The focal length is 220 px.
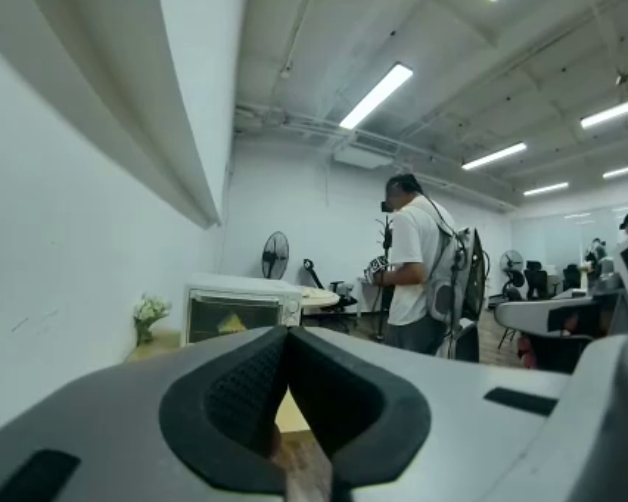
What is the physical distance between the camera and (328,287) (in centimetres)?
386.8

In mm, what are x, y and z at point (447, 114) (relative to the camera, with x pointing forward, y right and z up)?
(2963, 2229, 2113)

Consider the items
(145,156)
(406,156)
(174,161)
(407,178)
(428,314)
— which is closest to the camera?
(145,156)

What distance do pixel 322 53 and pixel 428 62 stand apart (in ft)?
4.218

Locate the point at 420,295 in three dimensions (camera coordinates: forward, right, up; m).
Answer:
(1.048, 0.516, -0.219)

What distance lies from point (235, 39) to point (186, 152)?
3.626 ft

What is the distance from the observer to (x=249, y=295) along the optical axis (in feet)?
2.449

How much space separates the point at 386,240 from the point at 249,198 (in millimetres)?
2223

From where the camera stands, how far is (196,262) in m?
1.931

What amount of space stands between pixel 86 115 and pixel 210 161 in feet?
2.788

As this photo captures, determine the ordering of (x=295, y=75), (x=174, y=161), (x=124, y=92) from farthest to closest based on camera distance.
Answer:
(x=295, y=75)
(x=174, y=161)
(x=124, y=92)

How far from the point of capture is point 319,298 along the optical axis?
1.985 m

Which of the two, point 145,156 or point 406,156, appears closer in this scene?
point 145,156

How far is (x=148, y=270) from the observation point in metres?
0.733

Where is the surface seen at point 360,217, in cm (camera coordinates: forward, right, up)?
(412.2, 87.6, 62.3)

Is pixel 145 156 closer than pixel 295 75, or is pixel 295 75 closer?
pixel 145 156

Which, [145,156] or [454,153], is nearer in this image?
[145,156]

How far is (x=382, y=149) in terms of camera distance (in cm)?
345.2

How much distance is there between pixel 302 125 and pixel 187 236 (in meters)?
2.597

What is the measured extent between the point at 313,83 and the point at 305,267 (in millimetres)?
2685

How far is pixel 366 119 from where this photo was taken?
3.283m

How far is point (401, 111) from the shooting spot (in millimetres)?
2992

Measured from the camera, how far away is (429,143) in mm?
3890
